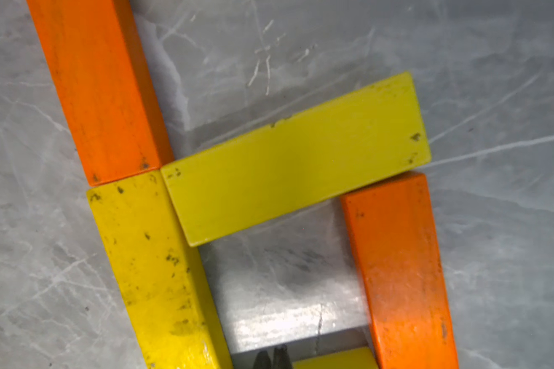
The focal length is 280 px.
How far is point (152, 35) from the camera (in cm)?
10.7
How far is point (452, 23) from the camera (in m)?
0.102
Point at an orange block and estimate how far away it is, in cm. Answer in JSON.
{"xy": [387, 211], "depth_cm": 10.0}
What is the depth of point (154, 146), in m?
0.100
